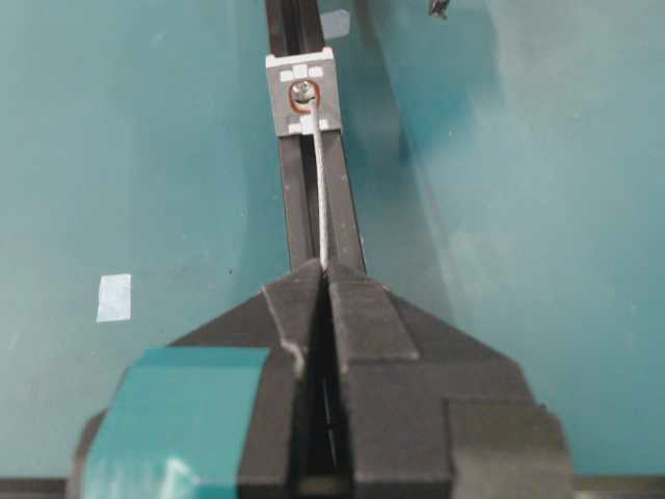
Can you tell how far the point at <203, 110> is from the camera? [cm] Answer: about 25.3 centimeters
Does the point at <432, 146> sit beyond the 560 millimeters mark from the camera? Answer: no
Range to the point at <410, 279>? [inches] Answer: about 8.4 inches
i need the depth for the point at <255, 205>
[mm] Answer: about 229 millimeters
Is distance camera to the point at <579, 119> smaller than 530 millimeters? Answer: yes
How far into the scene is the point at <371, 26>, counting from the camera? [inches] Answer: about 11.0 inches
